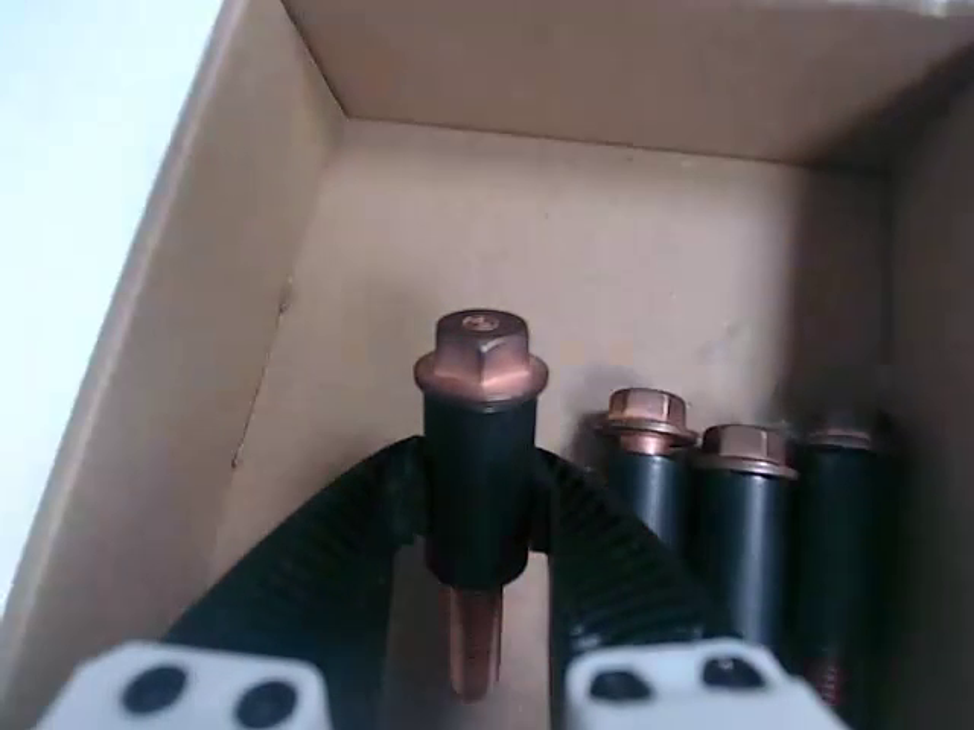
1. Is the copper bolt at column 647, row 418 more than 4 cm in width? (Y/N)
N
